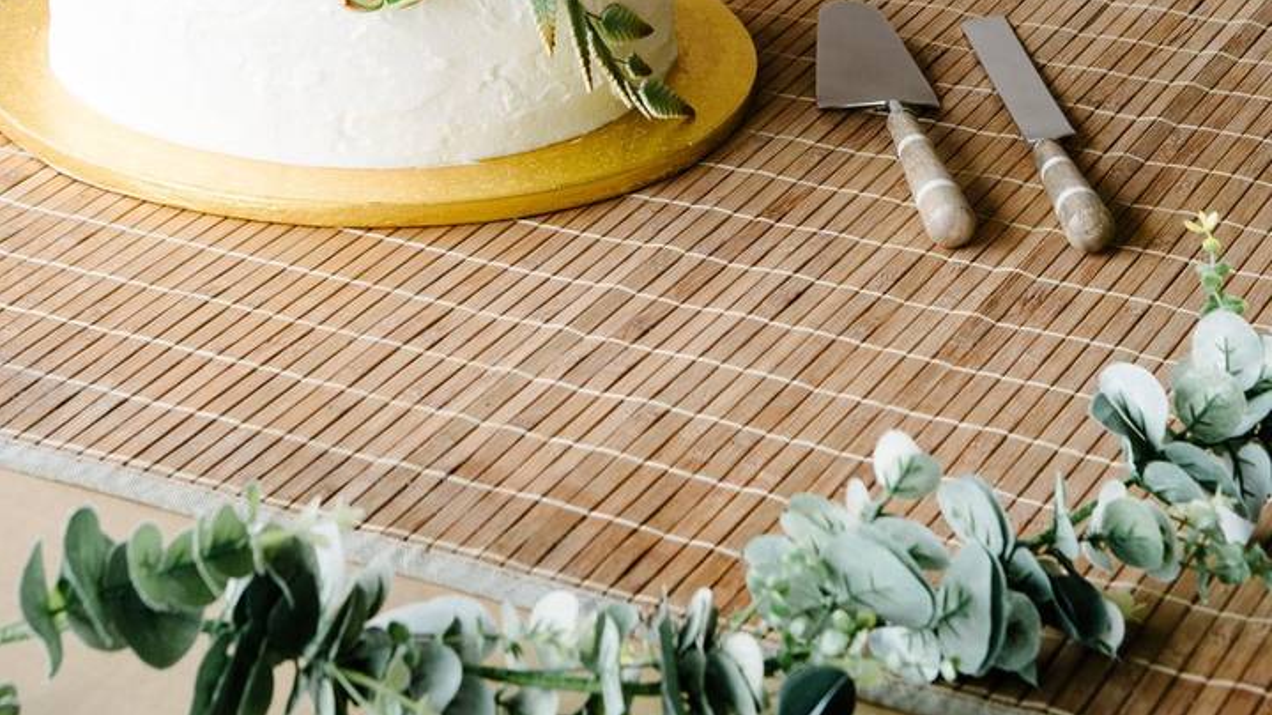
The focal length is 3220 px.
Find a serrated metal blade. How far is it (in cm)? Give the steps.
Pixel: (1018, 80)
Edge pixels: (977, 18), (1055, 137)
Span in pixels = sqrt((1055 - 977)^2 + (137 - 18)^2) = 142 px
Physical span ≈ 7.1 cm
Depth = focal length * physical span / span in pixels = 3220 * 7.1 / 142 = 161.0 cm
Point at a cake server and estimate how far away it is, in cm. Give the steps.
Pixel: (896, 92)
Edge pixels: (830, 2), (965, 243)
Span in pixels = sqrt((965 - 830)^2 + (243 - 2)^2) = 276 px
Physical span ≈ 13.7 cm
Depth = focal length * physical span / span in pixels = 3220 * 13.7 / 276 = 159.8 cm
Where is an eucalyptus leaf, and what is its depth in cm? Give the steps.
Pixel: (87, 579)
Edge pixels: (80, 508), (94, 648)
Span in pixels = sqrt((94 - 80)^2 + (648 - 508)^2) = 141 px
Physical span ≈ 4.7 cm
Depth = focal length * physical span / span in pixels = 3220 * 4.7 / 141 = 107.3 cm
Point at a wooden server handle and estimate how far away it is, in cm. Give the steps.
Pixel: (931, 183)
Edge pixels: (892, 103), (961, 245)
Span in pixels = sqrt((961 - 892)^2 + (245 - 103)^2) = 158 px
Physical span ≈ 7.2 cm
Depth = focal length * physical span / span in pixels = 3220 * 7.2 / 158 = 146.7 cm
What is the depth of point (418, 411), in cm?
135.2
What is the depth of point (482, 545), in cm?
126.9
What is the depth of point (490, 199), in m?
1.479
